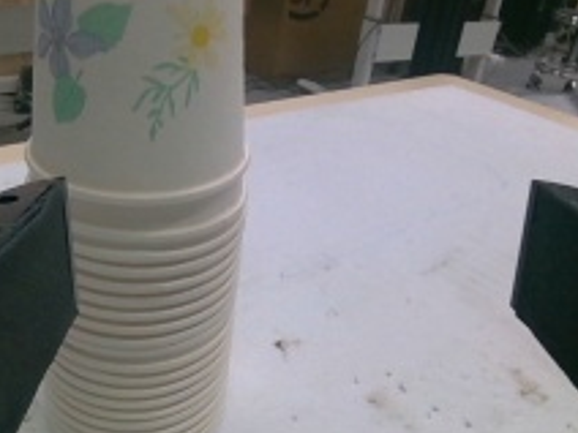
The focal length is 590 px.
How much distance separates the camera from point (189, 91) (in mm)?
155

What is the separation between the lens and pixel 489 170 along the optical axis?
20.18 inches

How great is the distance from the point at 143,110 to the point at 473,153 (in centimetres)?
44.1

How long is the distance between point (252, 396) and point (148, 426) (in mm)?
60

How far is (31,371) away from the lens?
0.082 metres

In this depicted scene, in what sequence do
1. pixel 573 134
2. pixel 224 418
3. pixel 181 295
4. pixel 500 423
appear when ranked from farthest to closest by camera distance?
1. pixel 573 134
2. pixel 500 423
3. pixel 224 418
4. pixel 181 295

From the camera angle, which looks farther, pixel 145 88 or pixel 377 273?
pixel 377 273

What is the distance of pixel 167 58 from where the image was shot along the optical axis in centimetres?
14.8

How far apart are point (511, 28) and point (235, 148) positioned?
13.085 ft

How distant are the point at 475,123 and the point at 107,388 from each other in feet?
1.694

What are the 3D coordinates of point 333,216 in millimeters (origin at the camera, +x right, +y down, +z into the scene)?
(29, 0, 404)

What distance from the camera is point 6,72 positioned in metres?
2.386

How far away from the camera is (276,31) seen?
8.668ft

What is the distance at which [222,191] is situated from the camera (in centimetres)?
17.5

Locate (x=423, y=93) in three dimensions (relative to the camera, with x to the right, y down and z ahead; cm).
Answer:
(15.4, -14.2, 69.5)

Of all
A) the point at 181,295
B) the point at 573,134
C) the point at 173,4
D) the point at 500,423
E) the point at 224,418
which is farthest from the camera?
the point at 573,134

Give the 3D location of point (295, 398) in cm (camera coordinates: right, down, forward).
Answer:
(0.2, 7.9, 25.8)

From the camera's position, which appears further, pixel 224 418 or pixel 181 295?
pixel 224 418

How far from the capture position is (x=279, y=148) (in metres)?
0.490

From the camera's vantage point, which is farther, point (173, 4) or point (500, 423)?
point (500, 423)

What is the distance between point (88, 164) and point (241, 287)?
17.5 centimetres

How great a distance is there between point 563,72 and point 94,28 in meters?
3.685

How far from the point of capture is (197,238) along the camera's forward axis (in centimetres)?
17.4
